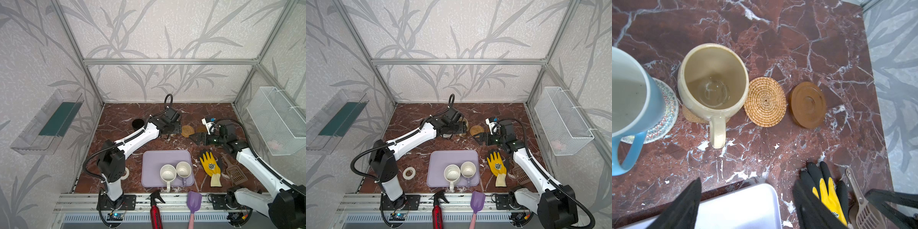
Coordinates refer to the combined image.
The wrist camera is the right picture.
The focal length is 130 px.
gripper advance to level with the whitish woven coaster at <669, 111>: 5.6 in.
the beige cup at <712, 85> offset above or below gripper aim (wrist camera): Up: 0.9 in.
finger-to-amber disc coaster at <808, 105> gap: 11.3 in.
